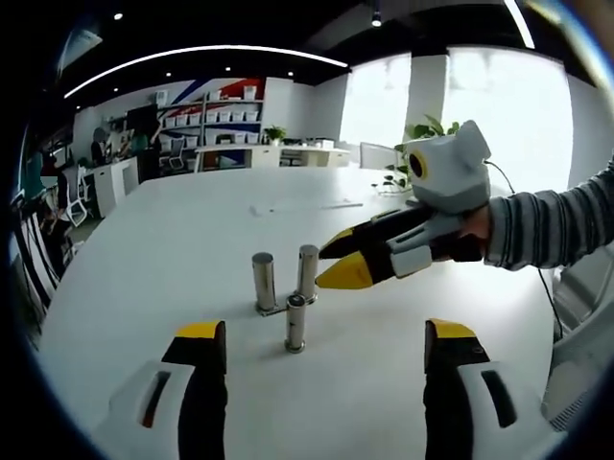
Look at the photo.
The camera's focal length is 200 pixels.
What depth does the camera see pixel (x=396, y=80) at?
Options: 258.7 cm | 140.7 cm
258.7 cm
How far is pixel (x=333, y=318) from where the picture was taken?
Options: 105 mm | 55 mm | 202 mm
202 mm
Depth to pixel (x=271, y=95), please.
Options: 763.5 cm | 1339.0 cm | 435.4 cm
435.4 cm
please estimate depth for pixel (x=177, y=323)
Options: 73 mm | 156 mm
156 mm
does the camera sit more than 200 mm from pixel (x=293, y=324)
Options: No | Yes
No
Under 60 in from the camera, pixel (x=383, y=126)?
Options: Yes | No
No
